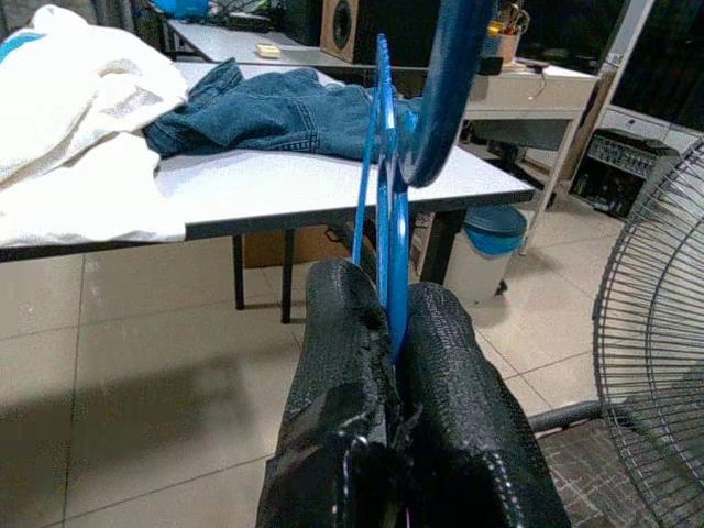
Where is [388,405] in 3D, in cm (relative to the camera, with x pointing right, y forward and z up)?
(0.5, 6.1, -2.0)

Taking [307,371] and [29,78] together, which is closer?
[307,371]

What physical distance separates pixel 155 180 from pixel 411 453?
1.319 feet

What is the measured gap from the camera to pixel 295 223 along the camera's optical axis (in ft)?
1.28

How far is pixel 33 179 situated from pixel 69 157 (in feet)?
0.12

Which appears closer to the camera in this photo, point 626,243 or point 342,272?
point 342,272

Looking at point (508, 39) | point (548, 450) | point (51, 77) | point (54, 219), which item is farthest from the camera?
point (508, 39)

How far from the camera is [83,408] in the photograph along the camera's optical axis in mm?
1012

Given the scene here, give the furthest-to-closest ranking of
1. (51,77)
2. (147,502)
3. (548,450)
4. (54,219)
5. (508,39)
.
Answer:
1. (508,39)
2. (147,502)
3. (548,450)
4. (51,77)
5. (54,219)

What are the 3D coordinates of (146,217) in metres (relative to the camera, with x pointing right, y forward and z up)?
(-0.154, 0.335, 0.032)

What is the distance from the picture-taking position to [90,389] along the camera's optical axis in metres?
1.05

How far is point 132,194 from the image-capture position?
1.156 feet

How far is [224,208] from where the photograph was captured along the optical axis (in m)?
0.38

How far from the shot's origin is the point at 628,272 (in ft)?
1.34

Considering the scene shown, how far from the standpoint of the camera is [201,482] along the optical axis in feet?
3.00

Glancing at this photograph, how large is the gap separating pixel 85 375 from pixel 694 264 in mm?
1210

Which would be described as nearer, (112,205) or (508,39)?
(112,205)

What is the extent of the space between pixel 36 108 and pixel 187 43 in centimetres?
93.1

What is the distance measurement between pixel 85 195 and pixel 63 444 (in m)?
0.87

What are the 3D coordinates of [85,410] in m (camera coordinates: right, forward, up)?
(-0.604, 1.011, -0.346)

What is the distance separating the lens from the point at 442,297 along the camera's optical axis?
82 mm

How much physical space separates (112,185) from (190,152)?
0.13 meters

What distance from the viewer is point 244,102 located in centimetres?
50.5
